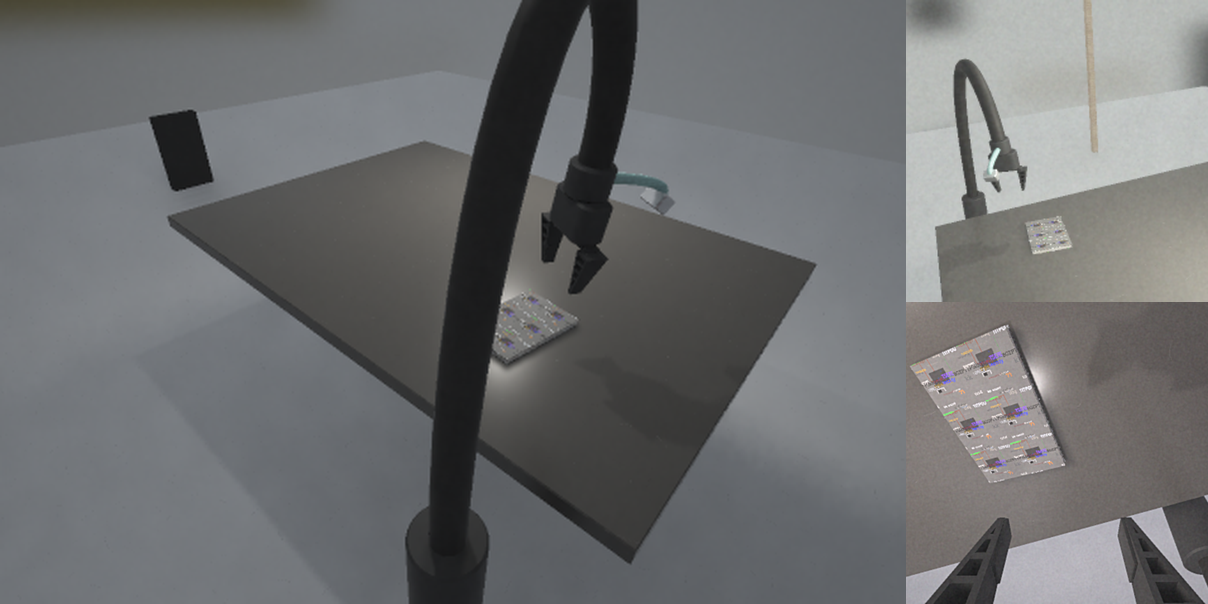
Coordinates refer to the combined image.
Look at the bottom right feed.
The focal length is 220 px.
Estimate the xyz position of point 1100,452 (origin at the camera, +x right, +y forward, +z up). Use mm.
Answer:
(58, 298, 1)

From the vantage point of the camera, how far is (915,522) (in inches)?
16.93

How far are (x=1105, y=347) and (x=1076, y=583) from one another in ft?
6.64

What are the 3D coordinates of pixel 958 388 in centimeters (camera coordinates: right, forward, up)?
(-11.3, 26.0, 7.3)

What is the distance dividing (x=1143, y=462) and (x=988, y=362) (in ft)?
0.75

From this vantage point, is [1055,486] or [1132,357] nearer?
[1132,357]

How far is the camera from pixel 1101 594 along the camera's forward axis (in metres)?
1.91

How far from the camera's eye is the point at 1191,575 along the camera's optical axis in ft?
5.30

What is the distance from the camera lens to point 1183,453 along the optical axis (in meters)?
0.28

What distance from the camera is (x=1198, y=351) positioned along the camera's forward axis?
21.8 cm

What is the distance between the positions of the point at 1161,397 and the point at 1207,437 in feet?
0.27

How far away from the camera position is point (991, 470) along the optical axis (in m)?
0.32

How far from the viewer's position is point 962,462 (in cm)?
33.5

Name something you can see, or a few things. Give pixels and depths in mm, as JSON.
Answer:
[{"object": "book", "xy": [992, 405], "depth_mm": 267}]

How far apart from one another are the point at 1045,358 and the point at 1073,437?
0.10 metres

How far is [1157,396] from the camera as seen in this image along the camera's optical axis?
0.25 meters

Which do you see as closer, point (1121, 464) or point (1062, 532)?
point (1121, 464)
